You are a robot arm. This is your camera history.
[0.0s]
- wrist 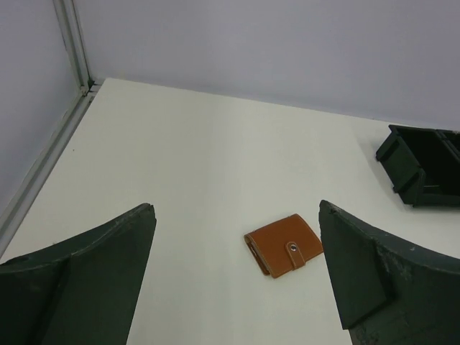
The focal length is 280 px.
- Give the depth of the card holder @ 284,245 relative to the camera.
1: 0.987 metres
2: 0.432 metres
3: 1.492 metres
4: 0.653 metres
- 2
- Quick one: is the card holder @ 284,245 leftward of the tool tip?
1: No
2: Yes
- 1
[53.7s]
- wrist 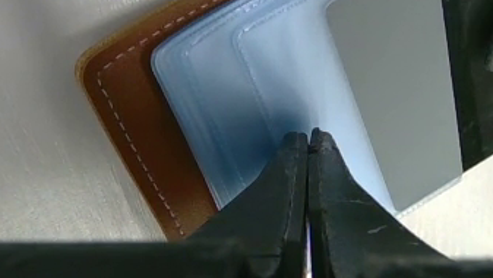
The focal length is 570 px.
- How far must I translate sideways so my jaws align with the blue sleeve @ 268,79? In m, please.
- left: 0.009 metres
